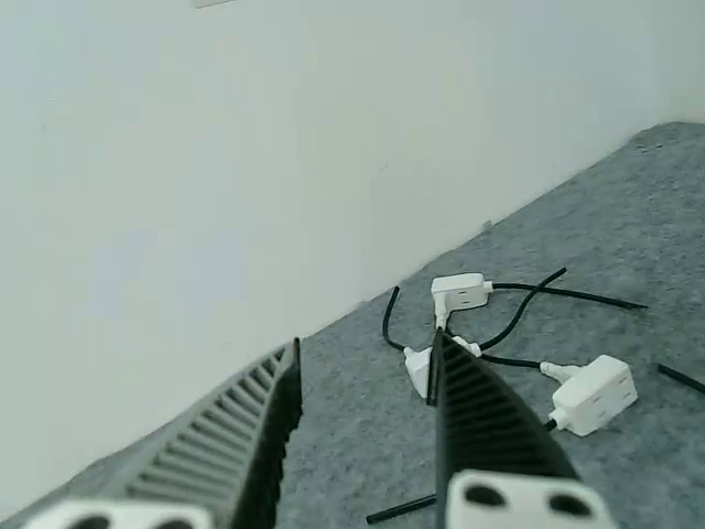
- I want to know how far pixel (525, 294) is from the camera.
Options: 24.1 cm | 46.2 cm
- 46.2 cm
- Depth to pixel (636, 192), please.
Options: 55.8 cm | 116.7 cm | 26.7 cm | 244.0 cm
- 55.8 cm
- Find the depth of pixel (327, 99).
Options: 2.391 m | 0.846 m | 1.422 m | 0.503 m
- 0.503 m
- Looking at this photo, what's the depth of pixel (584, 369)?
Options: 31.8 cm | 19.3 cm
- 31.8 cm
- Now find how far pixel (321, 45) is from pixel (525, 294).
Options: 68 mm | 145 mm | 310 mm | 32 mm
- 310 mm
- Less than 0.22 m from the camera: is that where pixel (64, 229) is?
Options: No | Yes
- No
